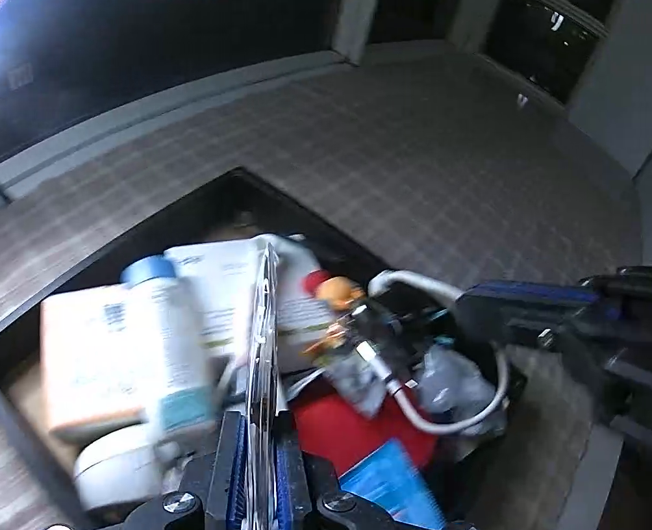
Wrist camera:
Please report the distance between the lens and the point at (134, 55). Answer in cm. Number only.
44.6
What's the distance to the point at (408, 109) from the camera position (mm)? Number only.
721
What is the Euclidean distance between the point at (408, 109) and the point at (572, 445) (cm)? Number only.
62.2
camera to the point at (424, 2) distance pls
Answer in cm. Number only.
94.2
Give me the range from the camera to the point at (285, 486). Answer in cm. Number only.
8.2
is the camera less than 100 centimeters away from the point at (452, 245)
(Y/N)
Y.
